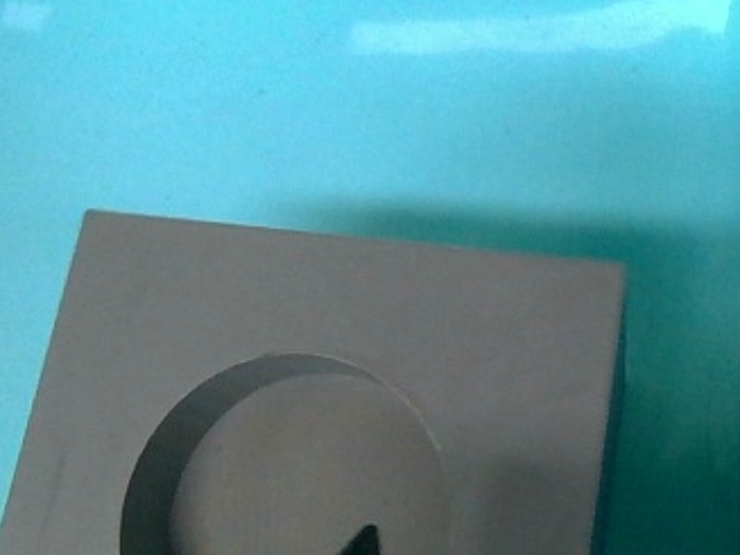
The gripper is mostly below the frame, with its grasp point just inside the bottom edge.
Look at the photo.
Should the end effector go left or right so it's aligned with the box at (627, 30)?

right

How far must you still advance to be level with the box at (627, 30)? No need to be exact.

about 0.16 meters

